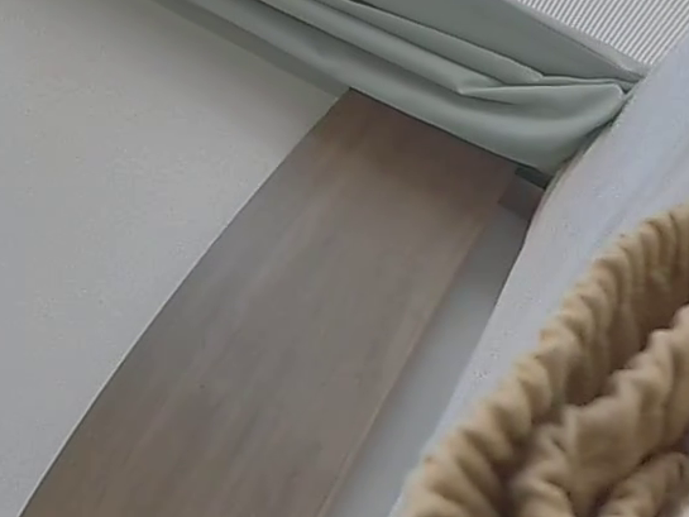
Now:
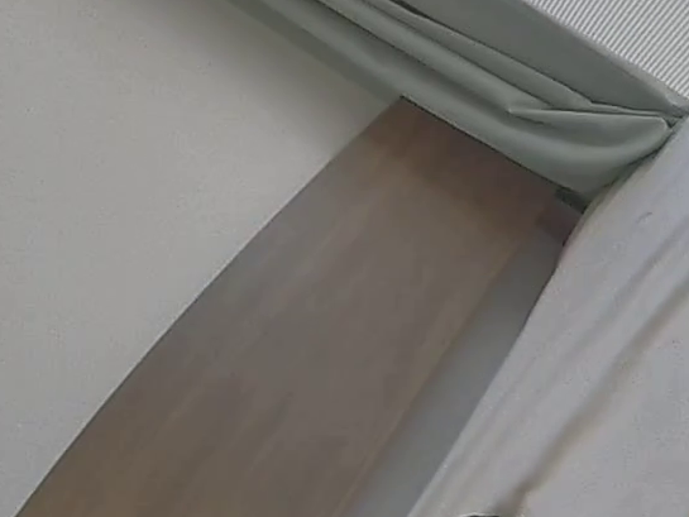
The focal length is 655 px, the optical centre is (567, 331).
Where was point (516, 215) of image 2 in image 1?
[477, 197]
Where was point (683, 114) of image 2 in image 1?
[637, 78]
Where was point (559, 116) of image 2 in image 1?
[512, 93]
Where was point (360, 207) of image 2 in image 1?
[318, 205]
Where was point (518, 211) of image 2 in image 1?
[479, 193]
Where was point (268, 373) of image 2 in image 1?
[237, 383]
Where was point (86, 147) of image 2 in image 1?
[35, 172]
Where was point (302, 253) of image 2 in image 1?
[262, 257]
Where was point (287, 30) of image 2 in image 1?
[229, 33]
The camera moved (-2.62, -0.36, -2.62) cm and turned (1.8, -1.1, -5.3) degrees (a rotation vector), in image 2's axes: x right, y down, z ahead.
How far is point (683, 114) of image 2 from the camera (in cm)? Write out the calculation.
Match in image 1: (637, 78)
Lens distortion: too large to triangulate
Estimated depth ≈ 114.3 cm
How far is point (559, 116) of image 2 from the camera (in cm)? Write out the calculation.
Match in image 1: (512, 93)
Lens distortion: too large to triangulate
Estimated depth ≈ 115.8 cm
